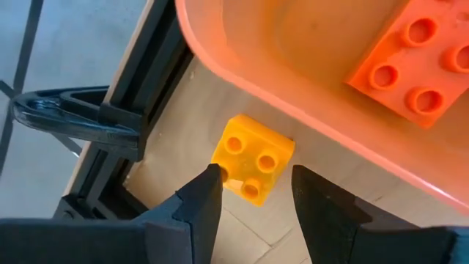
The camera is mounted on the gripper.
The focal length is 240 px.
- can u tell if the black frame rail is left or right of gripper
- Left.
- Q: how far are the fingertips from the small yellow block?
- 0.012 meters.
- Measured only along the gripper's pointing direction, how far away from the fingertips is the black frame rail?
- 0.022 meters.
- How far above or below the gripper's pointing line does the black frame rail sit in the in-hand camera?
- 0.048 meters up.
